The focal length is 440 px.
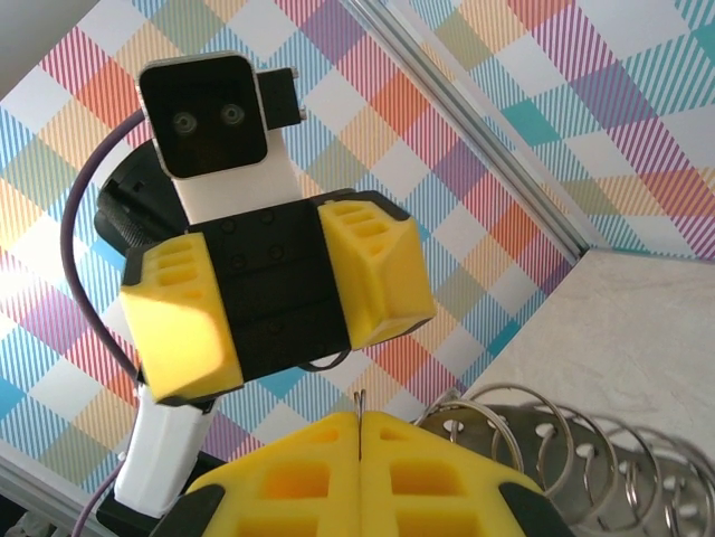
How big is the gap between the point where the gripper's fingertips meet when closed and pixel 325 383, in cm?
78.4

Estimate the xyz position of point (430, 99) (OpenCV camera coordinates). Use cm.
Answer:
(14.8, -32.3, 82.7)

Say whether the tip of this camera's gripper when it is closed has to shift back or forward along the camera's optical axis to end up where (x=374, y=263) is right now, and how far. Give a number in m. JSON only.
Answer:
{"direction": "forward", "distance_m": 0.026}

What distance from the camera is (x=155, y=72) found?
0.515 feet

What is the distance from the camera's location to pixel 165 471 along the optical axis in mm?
348

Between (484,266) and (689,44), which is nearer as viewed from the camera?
(689,44)

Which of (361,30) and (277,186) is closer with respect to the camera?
(277,186)

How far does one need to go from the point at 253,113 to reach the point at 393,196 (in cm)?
67.9

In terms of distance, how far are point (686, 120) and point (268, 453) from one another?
0.629 m

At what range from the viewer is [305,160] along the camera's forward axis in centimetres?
79.5

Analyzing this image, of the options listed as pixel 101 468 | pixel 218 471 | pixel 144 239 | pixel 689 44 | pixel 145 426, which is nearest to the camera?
pixel 218 471

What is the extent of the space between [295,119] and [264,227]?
0.154ft

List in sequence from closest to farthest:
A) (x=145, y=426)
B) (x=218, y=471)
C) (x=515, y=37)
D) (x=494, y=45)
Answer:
(x=218, y=471)
(x=145, y=426)
(x=515, y=37)
(x=494, y=45)

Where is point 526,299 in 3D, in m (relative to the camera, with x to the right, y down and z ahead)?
(0.373, 0.062, 0.935)

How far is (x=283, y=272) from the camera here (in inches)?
7.24

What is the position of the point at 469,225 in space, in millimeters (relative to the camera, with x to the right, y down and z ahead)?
(236, -89, 880)

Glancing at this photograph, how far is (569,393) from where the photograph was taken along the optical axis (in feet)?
2.194

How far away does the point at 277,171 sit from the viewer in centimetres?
18.6

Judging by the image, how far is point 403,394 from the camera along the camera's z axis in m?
0.896

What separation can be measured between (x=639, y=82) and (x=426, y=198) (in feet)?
1.315

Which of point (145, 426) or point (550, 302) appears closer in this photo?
point (145, 426)

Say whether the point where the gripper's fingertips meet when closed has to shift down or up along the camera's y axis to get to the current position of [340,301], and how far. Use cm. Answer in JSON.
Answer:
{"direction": "up", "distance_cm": 2.2}

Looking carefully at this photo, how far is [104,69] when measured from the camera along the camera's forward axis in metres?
0.708

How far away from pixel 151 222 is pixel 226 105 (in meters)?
0.101

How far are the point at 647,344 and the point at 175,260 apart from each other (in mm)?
691

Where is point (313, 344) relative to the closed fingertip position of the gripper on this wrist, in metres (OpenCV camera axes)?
(-0.018, -0.004, 0.094)

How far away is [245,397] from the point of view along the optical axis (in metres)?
0.820
